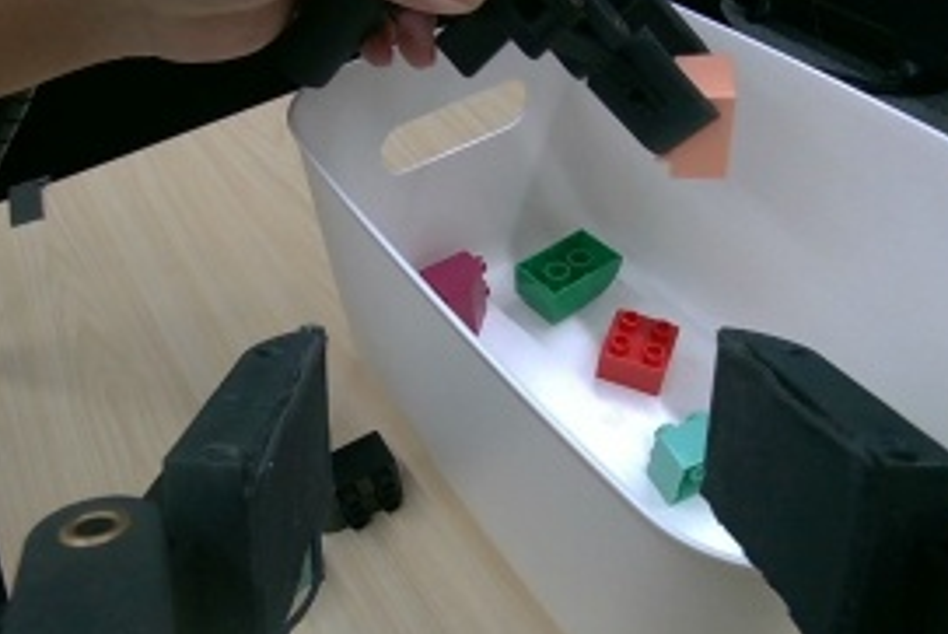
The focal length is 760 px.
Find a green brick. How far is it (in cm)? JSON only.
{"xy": [568, 274], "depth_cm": 39.7}
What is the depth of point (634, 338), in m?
0.369
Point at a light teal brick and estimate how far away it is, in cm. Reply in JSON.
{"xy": [676, 457], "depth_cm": 30.9}
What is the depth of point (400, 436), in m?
0.367
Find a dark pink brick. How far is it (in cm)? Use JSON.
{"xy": [463, 288], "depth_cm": 38.3}
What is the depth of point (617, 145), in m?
0.394
